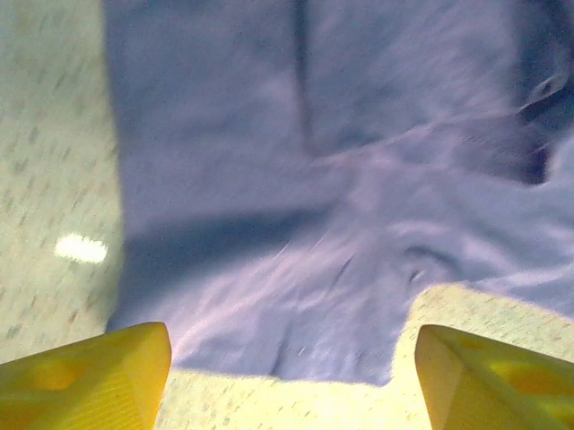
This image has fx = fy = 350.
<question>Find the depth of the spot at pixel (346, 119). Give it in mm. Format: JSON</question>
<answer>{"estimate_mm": 166}</answer>
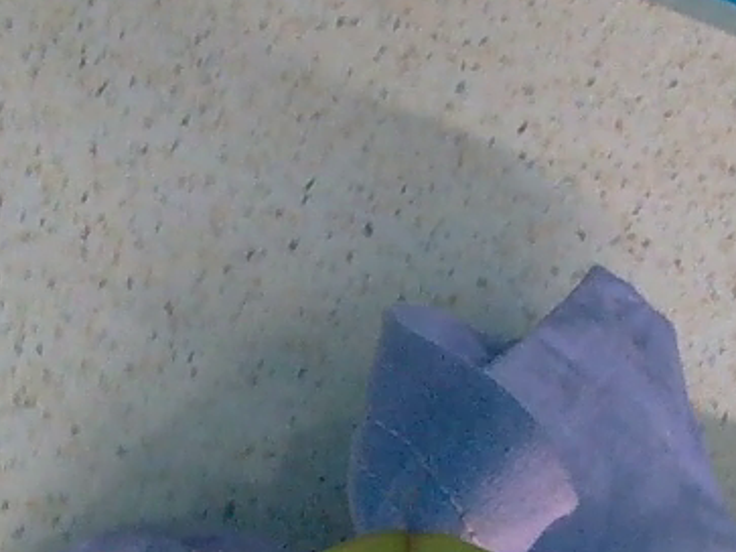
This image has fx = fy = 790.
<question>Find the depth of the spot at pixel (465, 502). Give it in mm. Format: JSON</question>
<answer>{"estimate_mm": 103}</answer>
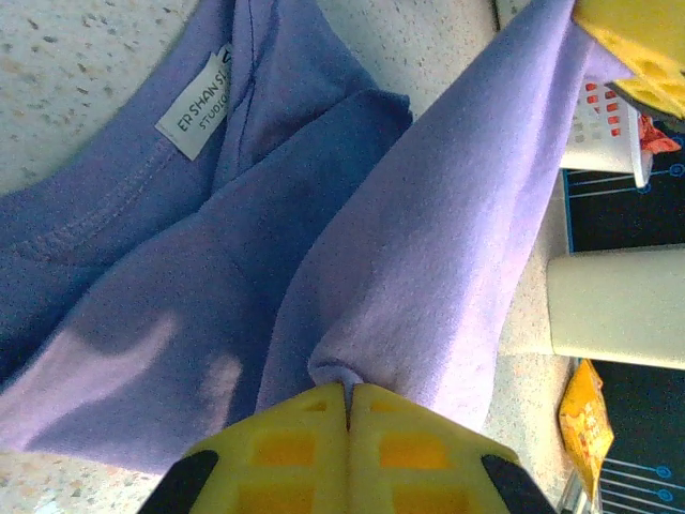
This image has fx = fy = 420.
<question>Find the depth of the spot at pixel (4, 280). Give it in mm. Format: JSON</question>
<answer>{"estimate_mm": 103}</answer>
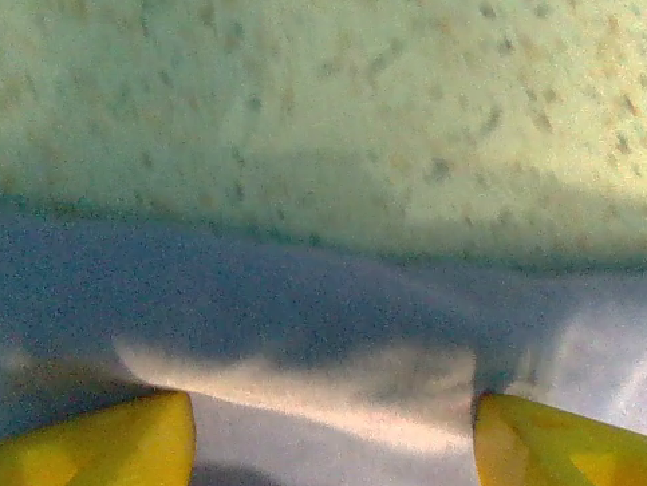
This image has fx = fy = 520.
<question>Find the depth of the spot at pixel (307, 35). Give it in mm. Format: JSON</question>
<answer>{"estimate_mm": 80}</answer>
